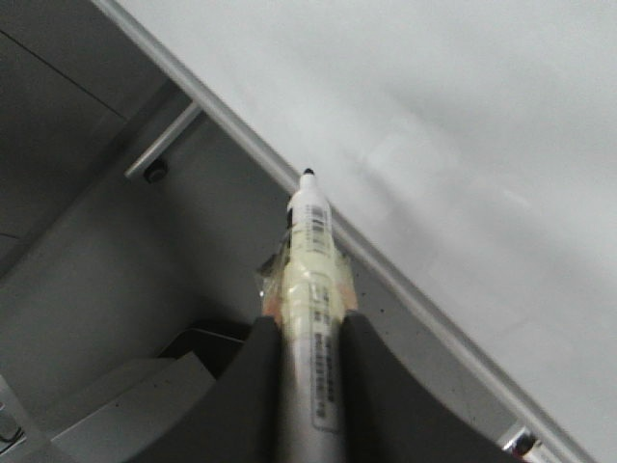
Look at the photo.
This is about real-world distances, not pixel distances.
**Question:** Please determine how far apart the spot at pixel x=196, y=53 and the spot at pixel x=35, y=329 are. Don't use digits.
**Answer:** Four feet

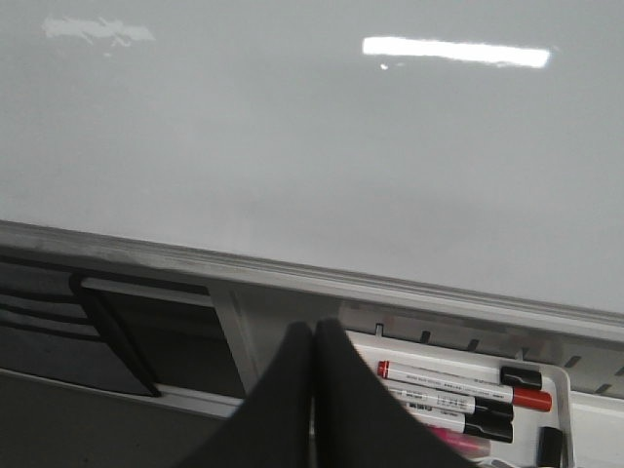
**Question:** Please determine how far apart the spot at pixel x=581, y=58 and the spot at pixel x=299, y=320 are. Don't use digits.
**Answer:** One foot

